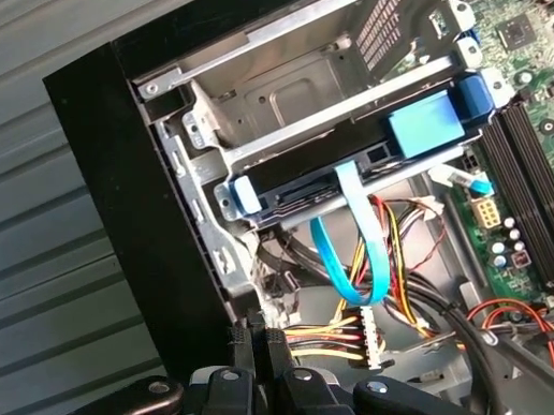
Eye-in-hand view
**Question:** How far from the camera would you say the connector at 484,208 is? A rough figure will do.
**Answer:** 12 inches

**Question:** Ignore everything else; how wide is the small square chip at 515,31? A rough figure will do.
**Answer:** 1 inch

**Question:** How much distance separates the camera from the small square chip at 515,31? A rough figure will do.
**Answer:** 12 inches

